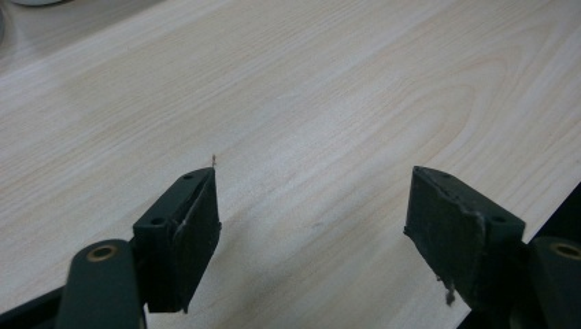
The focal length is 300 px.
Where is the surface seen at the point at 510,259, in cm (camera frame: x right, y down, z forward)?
(4.8, 2.1, 6.4)

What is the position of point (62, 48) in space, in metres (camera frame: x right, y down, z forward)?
(-0.119, -0.061, 0.154)

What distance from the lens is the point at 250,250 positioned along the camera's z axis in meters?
0.115

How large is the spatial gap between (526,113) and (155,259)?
0.172 metres

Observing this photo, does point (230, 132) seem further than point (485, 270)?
Yes

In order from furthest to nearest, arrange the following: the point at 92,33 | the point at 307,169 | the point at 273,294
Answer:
the point at 92,33
the point at 307,169
the point at 273,294

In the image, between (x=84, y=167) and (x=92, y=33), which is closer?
(x=84, y=167)

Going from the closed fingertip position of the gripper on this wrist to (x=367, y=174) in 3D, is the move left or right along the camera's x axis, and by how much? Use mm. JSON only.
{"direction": "right", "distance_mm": 24}

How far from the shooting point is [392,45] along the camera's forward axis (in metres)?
0.160

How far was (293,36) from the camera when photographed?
0.161m

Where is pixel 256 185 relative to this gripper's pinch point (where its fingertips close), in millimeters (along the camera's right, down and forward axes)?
(-24, 1, 12)

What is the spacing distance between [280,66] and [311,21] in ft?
0.123

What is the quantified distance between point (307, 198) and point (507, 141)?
98 mm

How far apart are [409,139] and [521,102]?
0.065 meters

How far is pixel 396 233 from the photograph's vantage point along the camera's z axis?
0.390 ft

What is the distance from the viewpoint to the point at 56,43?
156mm

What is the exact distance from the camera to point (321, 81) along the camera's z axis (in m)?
0.149

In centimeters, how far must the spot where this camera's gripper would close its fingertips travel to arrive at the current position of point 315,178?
1.4

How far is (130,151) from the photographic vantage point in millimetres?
131

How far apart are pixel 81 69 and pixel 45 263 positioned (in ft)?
0.311

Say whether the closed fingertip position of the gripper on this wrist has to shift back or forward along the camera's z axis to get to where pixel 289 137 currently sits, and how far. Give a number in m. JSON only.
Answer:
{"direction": "forward", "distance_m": 0.022}

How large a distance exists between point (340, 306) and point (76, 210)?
0.363 ft

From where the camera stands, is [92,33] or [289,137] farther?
[92,33]

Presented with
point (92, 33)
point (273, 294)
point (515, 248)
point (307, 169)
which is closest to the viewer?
point (515, 248)

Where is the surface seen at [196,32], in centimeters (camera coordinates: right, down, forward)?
(-5.1, -7.2, 16.1)

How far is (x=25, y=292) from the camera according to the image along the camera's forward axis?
107mm

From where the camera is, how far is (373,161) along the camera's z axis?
5.19 inches
